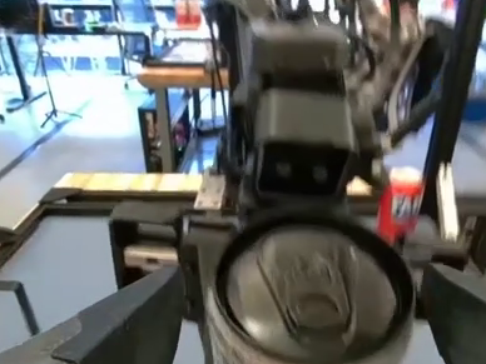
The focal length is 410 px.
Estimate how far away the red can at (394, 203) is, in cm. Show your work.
True size: about 6.6 cm
Edges: (380, 201), (419, 209)
Apparent size = sqrt((419 - 380)^2 + (209 - 201)^2) = 40 px
Distance = focal length * true size / apparent size = 410 * 6.6 / 40 = 67.7 cm
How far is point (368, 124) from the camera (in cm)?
21.8
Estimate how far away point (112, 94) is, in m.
4.628
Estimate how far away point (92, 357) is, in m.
0.062
